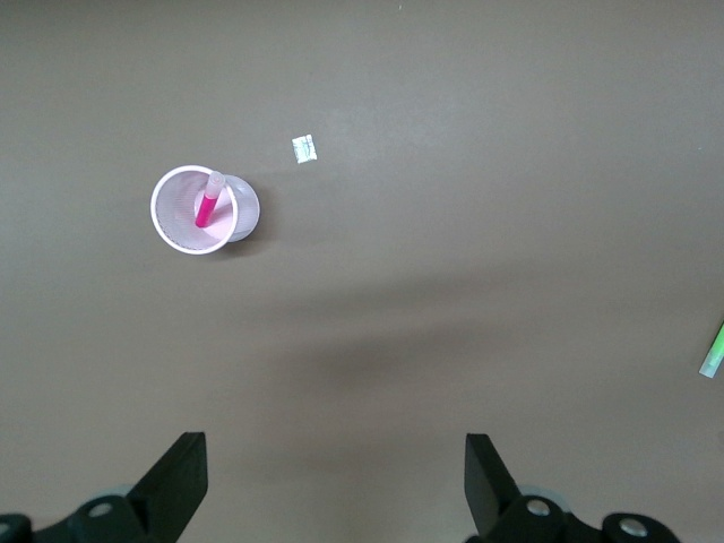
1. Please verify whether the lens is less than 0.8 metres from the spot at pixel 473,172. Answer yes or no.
yes
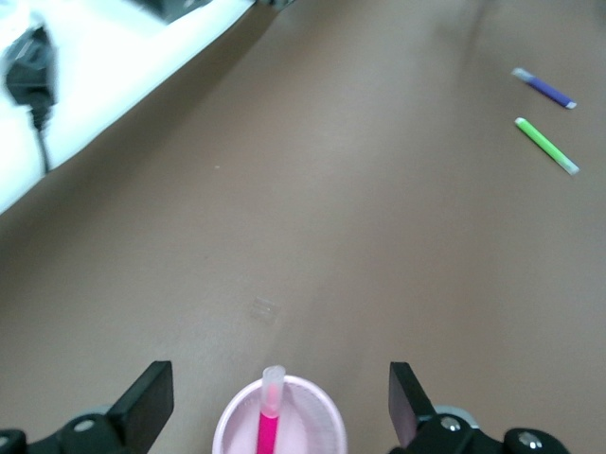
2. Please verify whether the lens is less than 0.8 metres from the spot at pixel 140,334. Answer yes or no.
yes
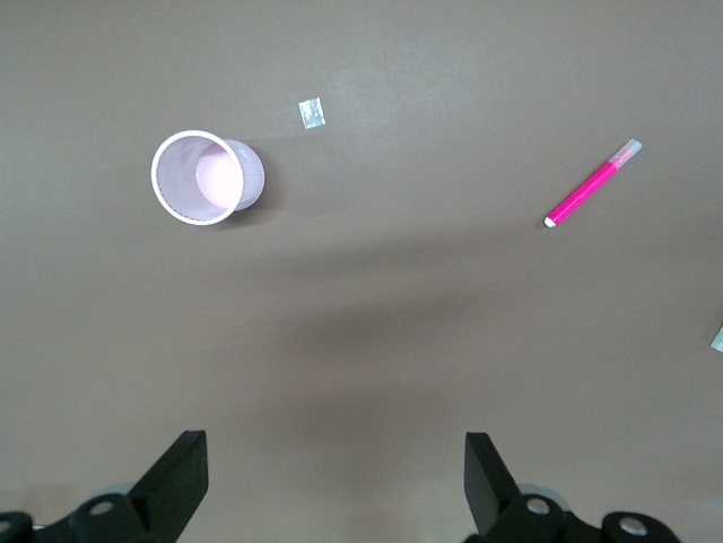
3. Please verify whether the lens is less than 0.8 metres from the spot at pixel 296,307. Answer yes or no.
yes
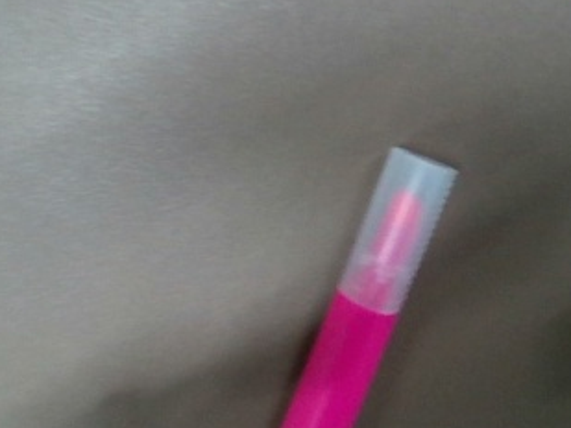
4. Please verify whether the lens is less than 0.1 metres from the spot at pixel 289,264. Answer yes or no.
no
